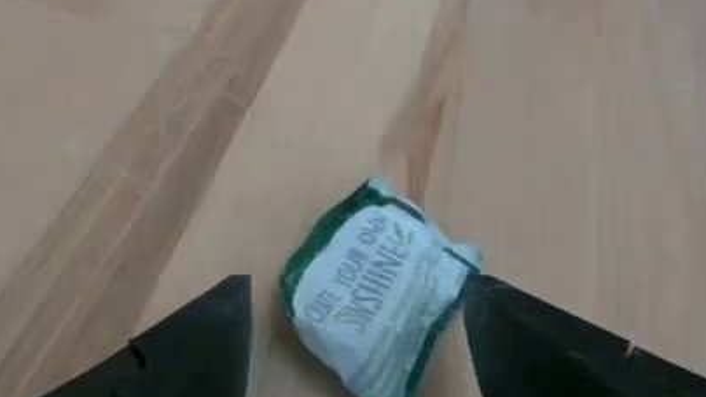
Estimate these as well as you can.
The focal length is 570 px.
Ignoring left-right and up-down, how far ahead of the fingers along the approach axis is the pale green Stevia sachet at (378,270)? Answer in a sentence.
Only counting the approach direction, the pale green Stevia sachet at (378,270) is forward of the fingertip plane by 0.9 cm.
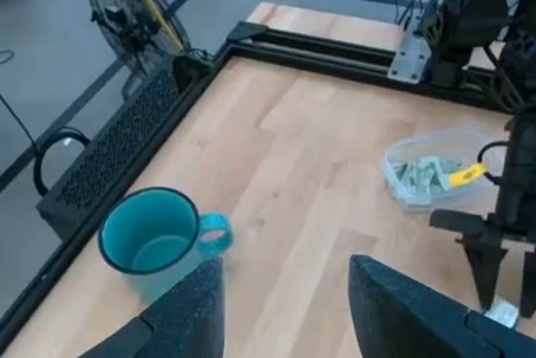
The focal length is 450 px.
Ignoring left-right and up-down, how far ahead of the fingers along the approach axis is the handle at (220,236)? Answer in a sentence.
Only counting the approach direction, the handle at (220,236) is forward of the fingertip plane by 39.4 cm.
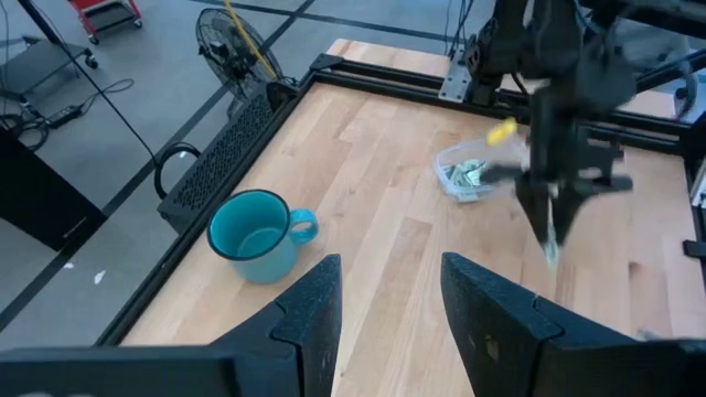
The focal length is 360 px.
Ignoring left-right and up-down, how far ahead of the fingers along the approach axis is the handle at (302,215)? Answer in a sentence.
Only counting the approach direction, the handle at (302,215) is forward of the fingertip plane by 37.0 cm.
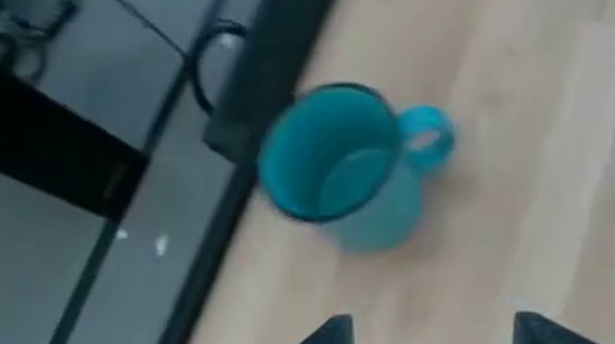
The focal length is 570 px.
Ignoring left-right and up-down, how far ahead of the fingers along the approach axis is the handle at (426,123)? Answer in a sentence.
Only counting the approach direction, the handle at (426,123) is forward of the fingertip plane by 31.9 cm.
